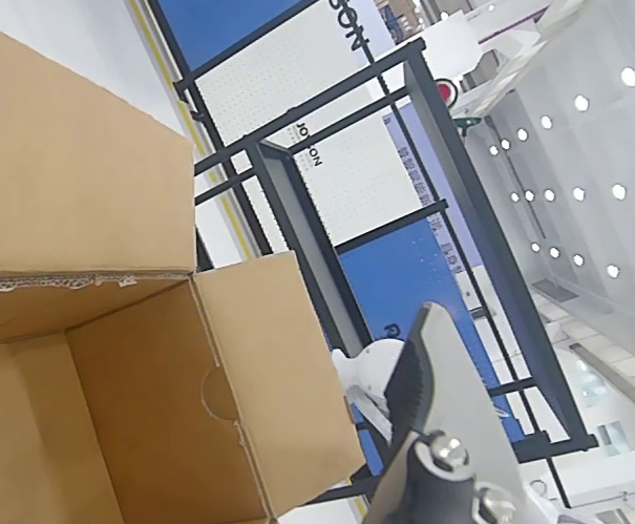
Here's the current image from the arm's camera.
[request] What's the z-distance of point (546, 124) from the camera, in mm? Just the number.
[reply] 6222
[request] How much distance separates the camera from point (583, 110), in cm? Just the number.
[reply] 578.6
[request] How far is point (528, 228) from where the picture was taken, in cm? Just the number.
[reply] 641.0
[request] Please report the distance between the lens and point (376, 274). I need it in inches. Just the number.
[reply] 129.7
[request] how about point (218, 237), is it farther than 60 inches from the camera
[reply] yes
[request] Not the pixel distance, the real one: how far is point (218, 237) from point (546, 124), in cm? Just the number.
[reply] 463.4
